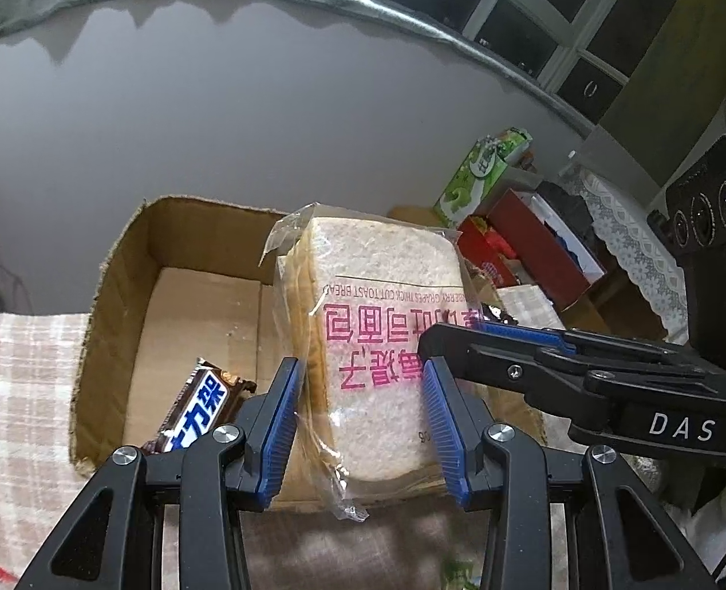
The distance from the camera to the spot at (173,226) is 20 cm.
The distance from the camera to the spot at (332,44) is 46 cm.
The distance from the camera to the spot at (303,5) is 39 cm.
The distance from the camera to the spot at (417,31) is 48 cm.
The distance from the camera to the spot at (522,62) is 146 cm.
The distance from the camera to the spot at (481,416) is 9 cm.
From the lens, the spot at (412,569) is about 17 cm away.
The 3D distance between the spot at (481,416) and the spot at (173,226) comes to 21 cm.
